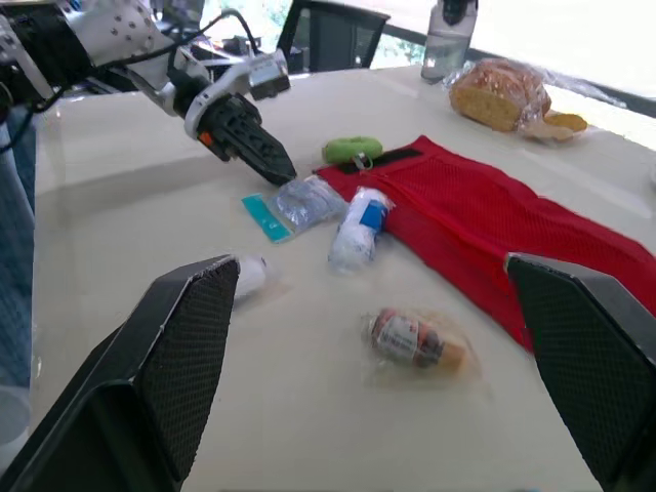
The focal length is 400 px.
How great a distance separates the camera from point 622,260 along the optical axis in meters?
0.33

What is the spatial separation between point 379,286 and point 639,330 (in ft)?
0.85

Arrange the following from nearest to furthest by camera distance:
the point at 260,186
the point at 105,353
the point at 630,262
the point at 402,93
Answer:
the point at 105,353 < the point at 630,262 < the point at 260,186 < the point at 402,93

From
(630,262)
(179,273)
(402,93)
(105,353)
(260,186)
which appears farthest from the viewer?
(402,93)

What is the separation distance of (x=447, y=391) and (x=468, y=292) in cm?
9.1

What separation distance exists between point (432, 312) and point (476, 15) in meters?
0.64

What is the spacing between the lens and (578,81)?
765mm

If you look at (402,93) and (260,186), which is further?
(402,93)

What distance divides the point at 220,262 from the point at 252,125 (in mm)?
339

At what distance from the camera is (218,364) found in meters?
0.09

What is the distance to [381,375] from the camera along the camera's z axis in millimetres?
252

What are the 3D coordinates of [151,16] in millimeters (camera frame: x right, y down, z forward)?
(-160, -204, 355)

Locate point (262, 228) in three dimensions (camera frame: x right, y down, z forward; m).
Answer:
(-0.063, -0.016, 0.375)

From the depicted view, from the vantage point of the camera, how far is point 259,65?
0.40 metres

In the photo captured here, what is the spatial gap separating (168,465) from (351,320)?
0.23 m

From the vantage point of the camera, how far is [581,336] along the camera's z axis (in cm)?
7.2

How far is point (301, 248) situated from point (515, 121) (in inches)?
15.46

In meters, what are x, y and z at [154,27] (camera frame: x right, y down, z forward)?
(-0.159, -0.197, 0.358)

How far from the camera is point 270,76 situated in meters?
0.39

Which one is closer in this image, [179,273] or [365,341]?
[179,273]

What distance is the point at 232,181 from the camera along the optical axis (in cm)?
43.8

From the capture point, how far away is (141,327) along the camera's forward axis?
0.06 metres

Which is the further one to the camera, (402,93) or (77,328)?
(402,93)
